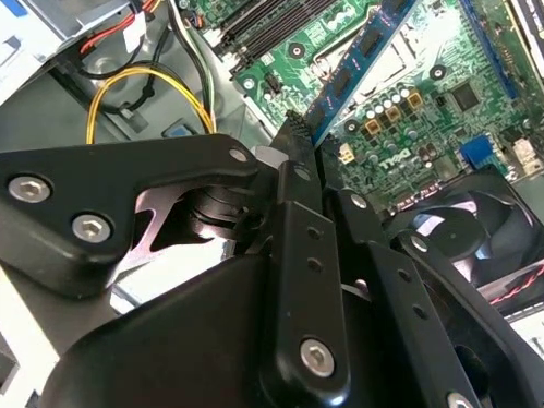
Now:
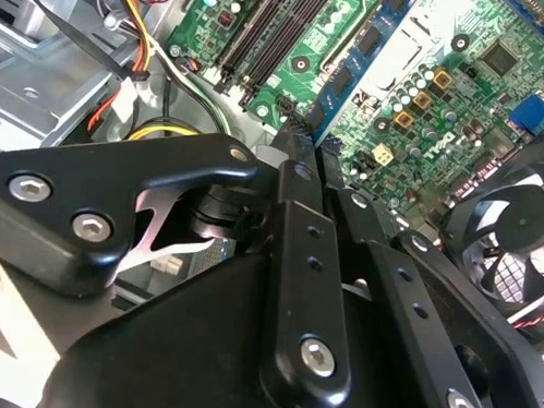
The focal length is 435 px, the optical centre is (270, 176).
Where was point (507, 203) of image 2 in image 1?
[442, 219]
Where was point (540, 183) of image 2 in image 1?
[473, 209]
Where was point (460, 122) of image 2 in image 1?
[418, 143]
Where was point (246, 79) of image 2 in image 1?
[244, 49]
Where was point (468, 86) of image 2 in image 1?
[433, 112]
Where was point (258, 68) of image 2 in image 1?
[258, 42]
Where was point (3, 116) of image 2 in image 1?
[31, 7]
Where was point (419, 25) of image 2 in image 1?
[408, 46]
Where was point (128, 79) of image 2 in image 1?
[142, 13]
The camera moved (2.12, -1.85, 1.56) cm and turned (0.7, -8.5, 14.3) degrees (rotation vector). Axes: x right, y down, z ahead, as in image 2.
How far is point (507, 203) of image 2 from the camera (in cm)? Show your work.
In image 1: (442, 219)
Lens distortion: small
With the camera's turn undone = (442, 219) rotated by (-0.7, 8.5, -14.3) degrees = (528, 172)
Parallax in y = 172 - 203 = -31 px
Pixels from centre = 172 - 176 = -4 px
Depth = (focal length * move down - pixels from centre * move ahead) / parallax = (435 * (-1.85) - (-4) * 1.56) / (-31) = (-804.75 - (-6.24)) / (-31) = -798.51 / (-31) = 25.8 cm
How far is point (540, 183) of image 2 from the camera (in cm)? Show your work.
In image 1: (473, 209)
Lens distortion: small
With the camera's turn undone = (473, 209) rotated by (-0.7, 8.5, -14.3) degrees = (560, 153)
Parallax in y = 153 - 183 = -30 px
Pixels from centre = 153 - 176 = -23 px
Depth = (focal length * move down - pixels from centre * move ahead) / parallax = (435 * (-1.85) - (-23) * 1.56) / (-30) = (-804.75 - (-35.88)) / (-30) = -768.87 / (-30) = 25.6 cm
